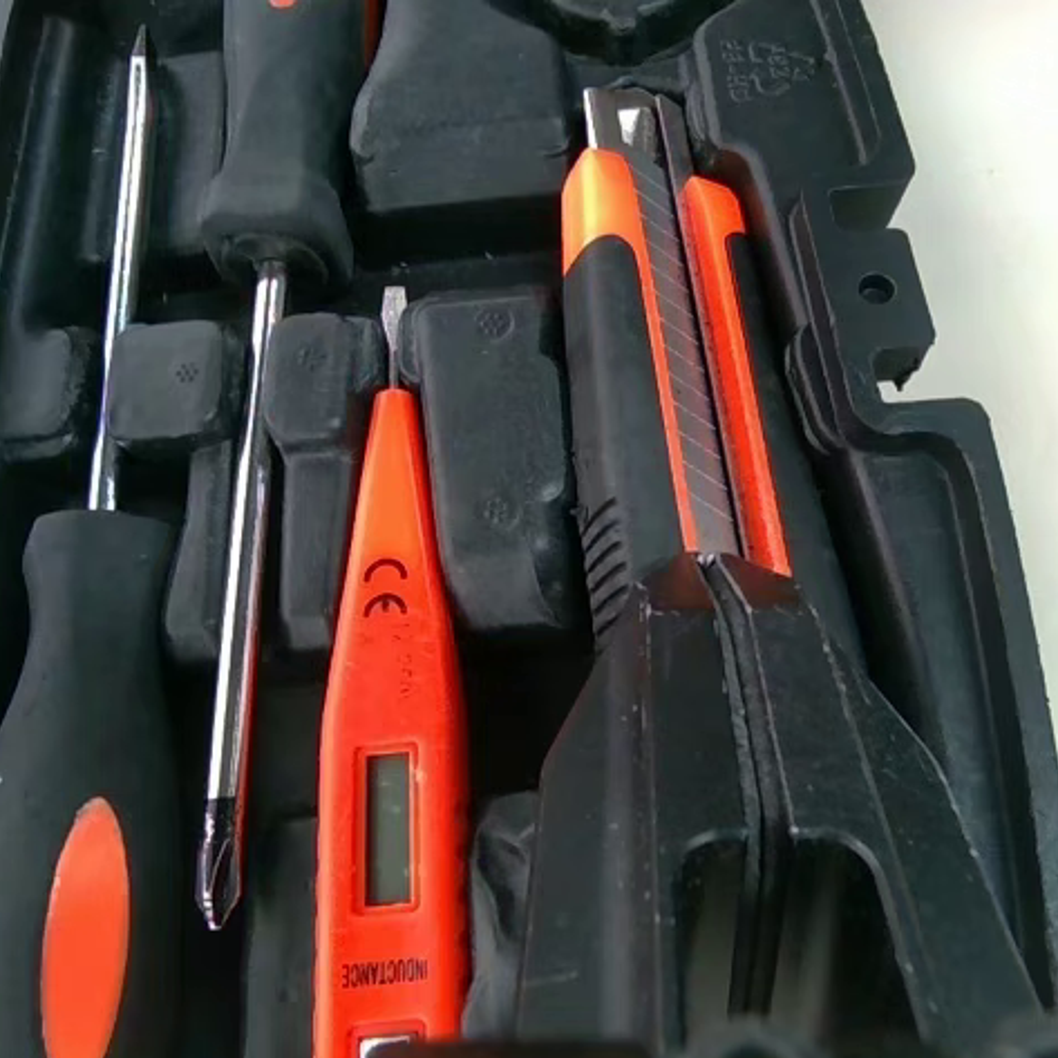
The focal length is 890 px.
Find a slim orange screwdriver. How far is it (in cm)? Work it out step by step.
Location: (385, 741)
Endpoints: (321, 728), (466, 730)
Apparent size = sqrt((466 - 321)^2 + (730 - 728)^2) = 145 px
Actual size ≈ 1.7 cm
Depth = focal length * actual size / apparent size = 890 * 1.7 / 145 = 10.4 cm
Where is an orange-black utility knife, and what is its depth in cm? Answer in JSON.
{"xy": [658, 336], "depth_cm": 11.8}
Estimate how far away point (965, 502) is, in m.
0.107
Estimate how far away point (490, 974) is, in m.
0.096
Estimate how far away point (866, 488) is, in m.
0.112
